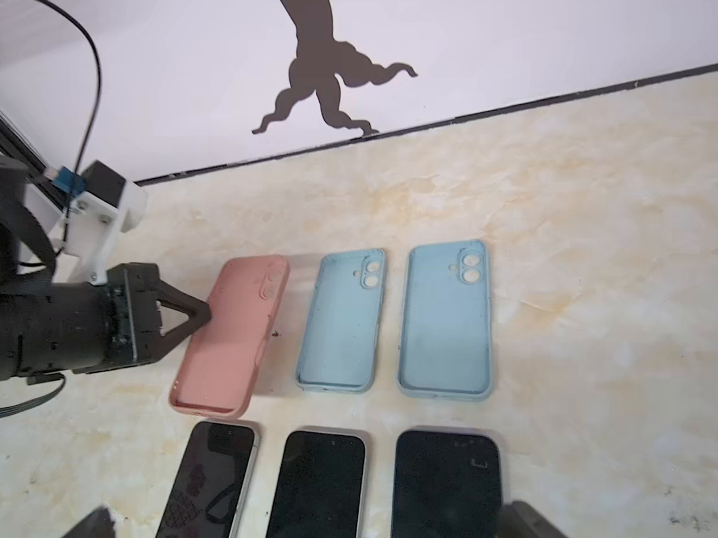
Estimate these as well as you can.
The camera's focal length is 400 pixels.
From this photo, how wide is the outer blue case at (447,324)?
7.2 centimetres

what is distance of the outer blue case at (447,324) to the camera
34.9 centimetres

Range to the pink phone case at (215,380)?
33.0 centimetres

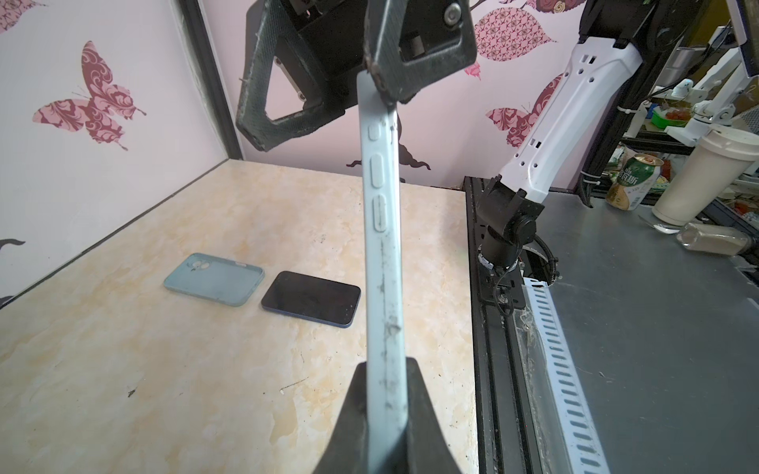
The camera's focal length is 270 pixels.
From this photo, how wide is the dark phone?
6.9 centimetres

what is distance of the dark phone to the camera
42.2 centimetres

Range to the pale blue phone case?
45.4 centimetres

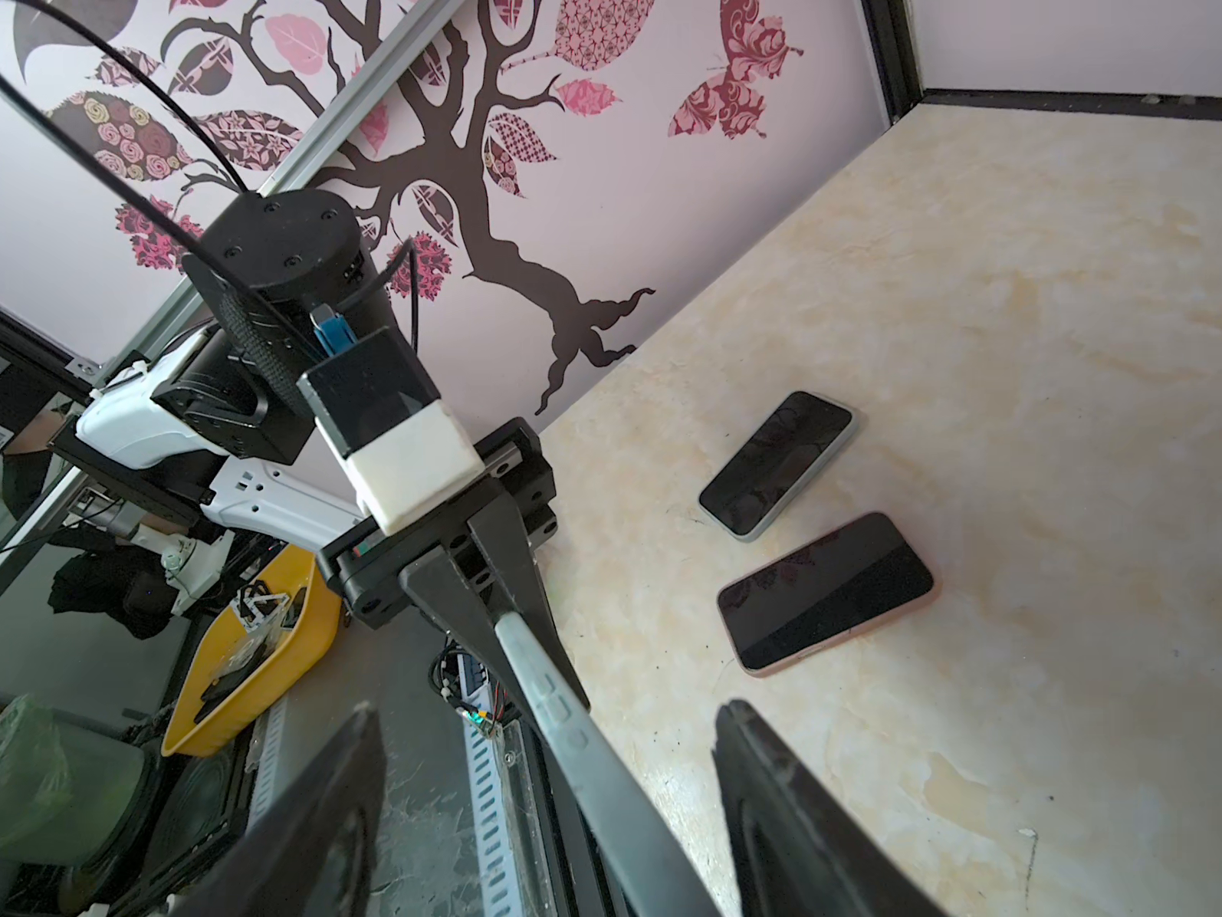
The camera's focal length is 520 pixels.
what is distance of the phone at (857,576) to the camera
38.4 centimetres

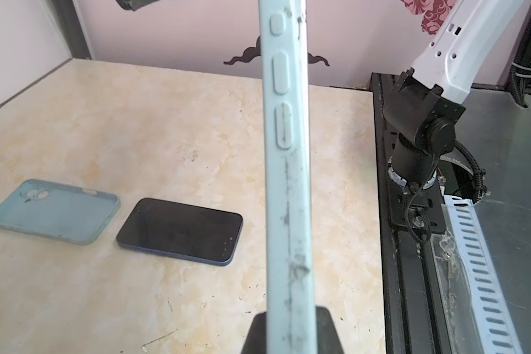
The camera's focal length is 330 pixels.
what is distance of the pale blue phone case to the camera
45.0 centimetres

